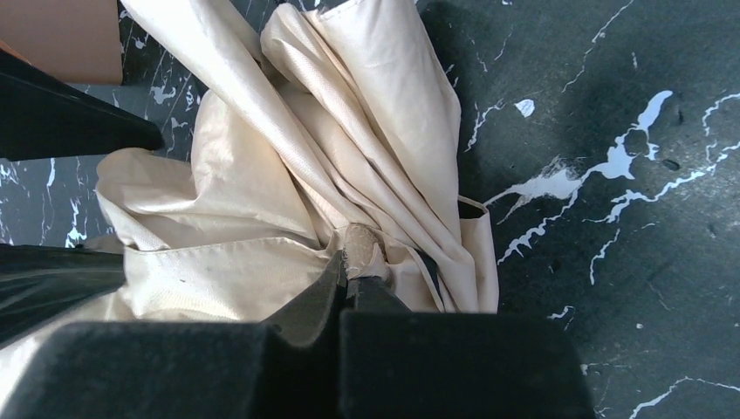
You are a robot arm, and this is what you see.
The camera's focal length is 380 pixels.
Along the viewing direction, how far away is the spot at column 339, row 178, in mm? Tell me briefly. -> The estimated depth of the spot at column 339, row 178 from the camera is 125 mm.
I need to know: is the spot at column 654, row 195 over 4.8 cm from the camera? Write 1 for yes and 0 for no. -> 1
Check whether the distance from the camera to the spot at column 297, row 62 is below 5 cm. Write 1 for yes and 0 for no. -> 0
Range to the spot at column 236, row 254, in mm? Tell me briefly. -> In this image, the depth of the spot at column 236, row 254 is roughly 137 mm.
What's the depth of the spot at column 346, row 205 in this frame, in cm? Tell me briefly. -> The range from the camera to the spot at column 346, row 205 is 12.8 cm.
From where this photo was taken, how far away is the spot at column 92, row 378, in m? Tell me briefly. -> The range from the camera to the spot at column 92, row 378 is 0.030 m.
